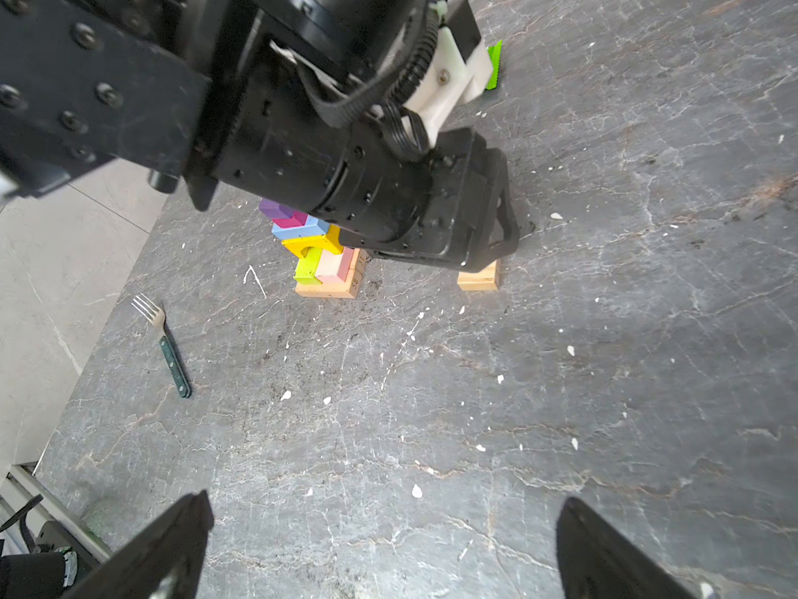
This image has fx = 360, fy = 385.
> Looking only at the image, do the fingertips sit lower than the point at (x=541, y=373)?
Yes.
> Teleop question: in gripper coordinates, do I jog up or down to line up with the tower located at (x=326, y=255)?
It's down in the gripper's frame.
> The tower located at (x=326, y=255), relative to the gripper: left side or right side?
Left, that's it.
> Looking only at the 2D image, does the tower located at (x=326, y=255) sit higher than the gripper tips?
Yes.
